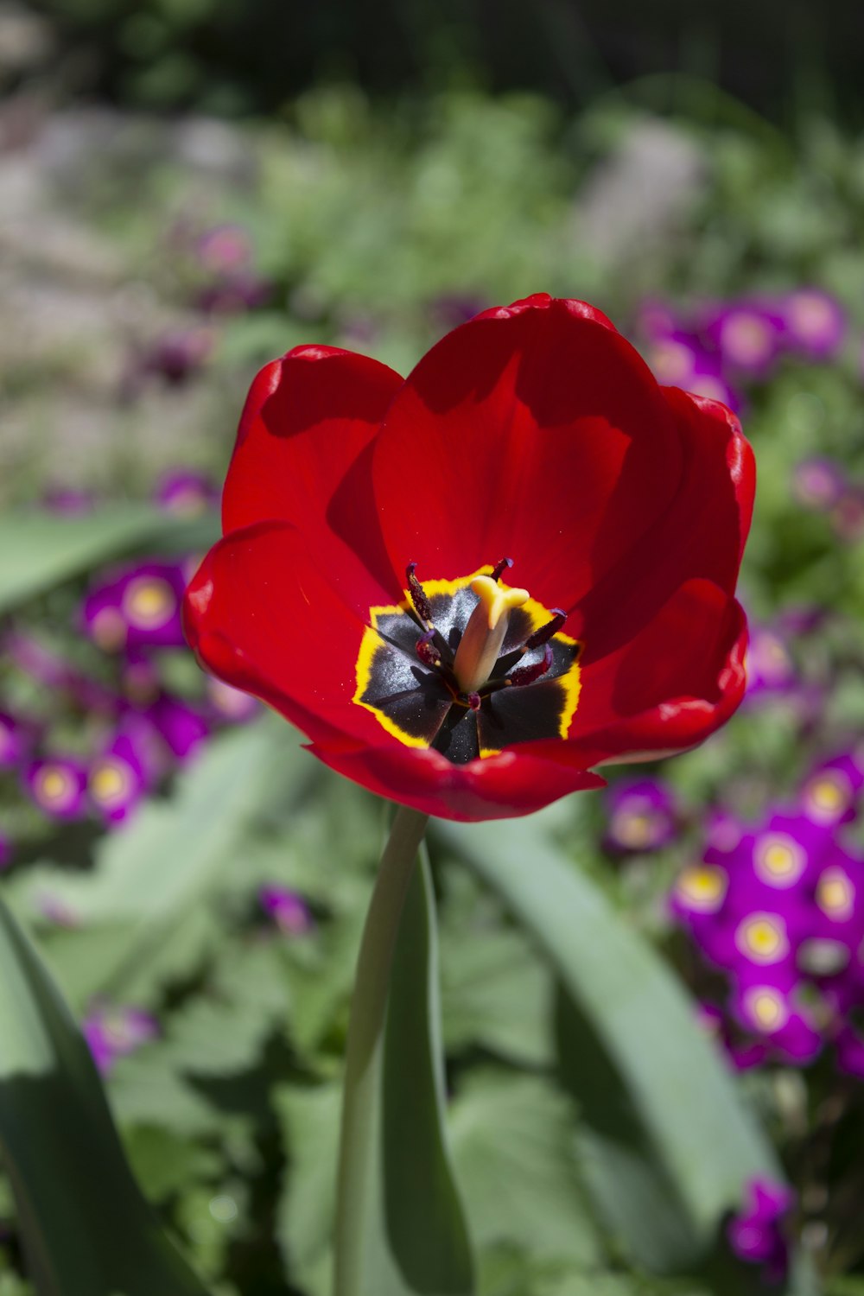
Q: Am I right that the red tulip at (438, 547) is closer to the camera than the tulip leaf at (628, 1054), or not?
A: Yes
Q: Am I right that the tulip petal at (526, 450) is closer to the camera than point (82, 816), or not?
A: Yes
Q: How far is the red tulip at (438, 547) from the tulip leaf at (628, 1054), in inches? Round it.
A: About 6 inches apart.
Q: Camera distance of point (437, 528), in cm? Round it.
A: Estimated at 32 centimeters.
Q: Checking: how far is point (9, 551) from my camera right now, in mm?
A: Close to 465 millimeters.
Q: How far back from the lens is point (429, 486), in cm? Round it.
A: Somewhere near 31 centimeters.
